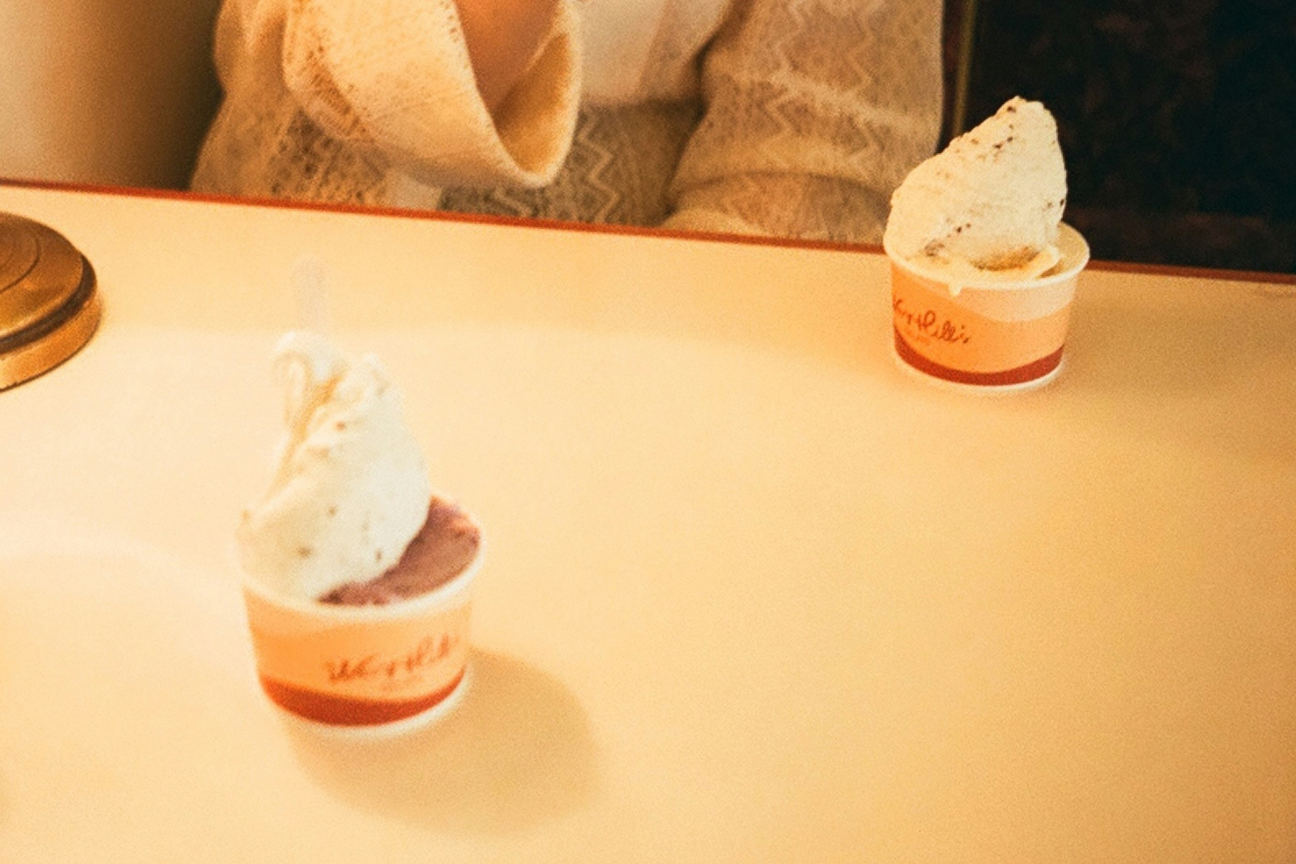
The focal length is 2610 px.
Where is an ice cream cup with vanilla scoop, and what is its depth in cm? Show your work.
Location: (354, 555)
Opposite edges: (317, 331), (378, 732)
Size in the image = √((378 − 317)² + (732 − 331)²) = 406 px
Physical size ≈ 13.5 cm
Distance = focal length × physical size ÷ size in the image = 2610 × 13.5 ÷ 406 = 86.8 cm
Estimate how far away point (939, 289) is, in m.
1.052
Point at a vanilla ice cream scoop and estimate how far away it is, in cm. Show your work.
Location: (336, 477)
Opposite edges: (319, 596), (350, 361)
Size in the image = √((350 − 319)² + (596 − 361)²) = 237 px
Physical size ≈ 7.8 cm
Distance = focal length × physical size ÷ size in the image = 2610 × 7.8 ÷ 237 = 85.9 cm
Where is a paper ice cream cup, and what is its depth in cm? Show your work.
Location: (365, 655)
Opposite edges: (257, 662), (468, 648)
Size in the image = √((468 − 257)² + (662 − 648)²) = 211 px
Physical size ≈ 7.1 cm
Distance = focal length × physical size ÷ size in the image = 2610 × 7.1 ÷ 211 = 87.8 cm
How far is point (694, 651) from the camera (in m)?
0.921
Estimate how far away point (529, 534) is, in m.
0.988
